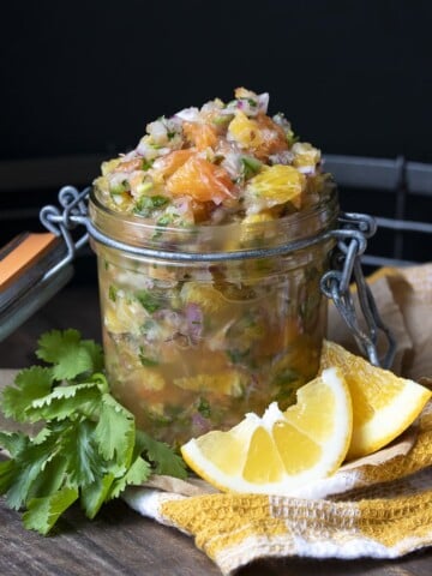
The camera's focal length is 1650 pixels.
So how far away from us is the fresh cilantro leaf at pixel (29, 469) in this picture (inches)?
I'd estimate 25.3 in.
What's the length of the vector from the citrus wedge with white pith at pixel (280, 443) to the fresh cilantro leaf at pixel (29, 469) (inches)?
Approximately 3.9 in.
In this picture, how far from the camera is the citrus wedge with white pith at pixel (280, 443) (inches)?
Maybe 24.9 in.
